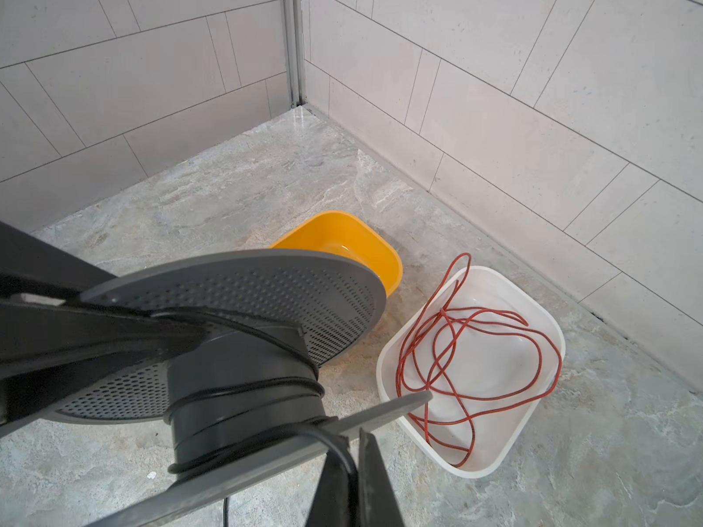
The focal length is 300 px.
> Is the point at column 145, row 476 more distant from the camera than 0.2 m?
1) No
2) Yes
2
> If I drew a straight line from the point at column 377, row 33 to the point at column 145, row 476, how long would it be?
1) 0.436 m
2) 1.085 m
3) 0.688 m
3
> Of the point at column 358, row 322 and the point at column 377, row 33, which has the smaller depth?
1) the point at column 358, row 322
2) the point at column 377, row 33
1
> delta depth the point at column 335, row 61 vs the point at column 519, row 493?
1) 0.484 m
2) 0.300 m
2
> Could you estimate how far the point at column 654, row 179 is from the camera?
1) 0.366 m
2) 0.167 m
1
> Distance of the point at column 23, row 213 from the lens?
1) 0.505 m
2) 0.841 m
1
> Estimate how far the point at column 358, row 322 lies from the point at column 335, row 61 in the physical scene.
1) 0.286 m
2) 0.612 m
2
